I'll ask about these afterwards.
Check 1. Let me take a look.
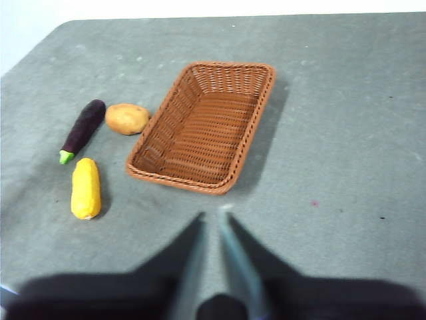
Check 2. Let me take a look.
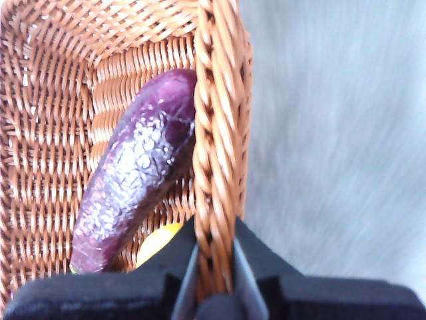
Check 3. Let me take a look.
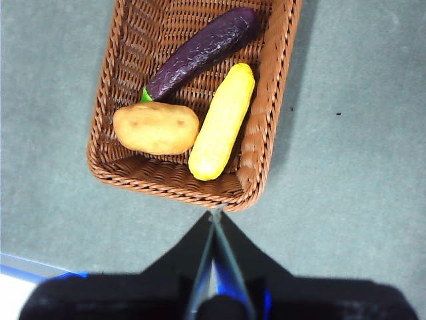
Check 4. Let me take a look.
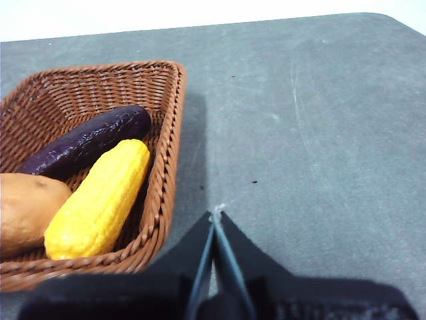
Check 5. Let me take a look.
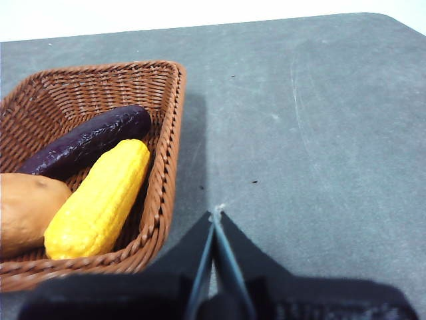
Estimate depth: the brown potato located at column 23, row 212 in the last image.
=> About 20.2 cm.
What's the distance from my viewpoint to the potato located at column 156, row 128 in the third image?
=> About 30.6 cm.
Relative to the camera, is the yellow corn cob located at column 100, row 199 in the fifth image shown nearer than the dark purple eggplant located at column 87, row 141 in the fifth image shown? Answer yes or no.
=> Yes.
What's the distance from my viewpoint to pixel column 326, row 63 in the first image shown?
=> About 62.1 cm.
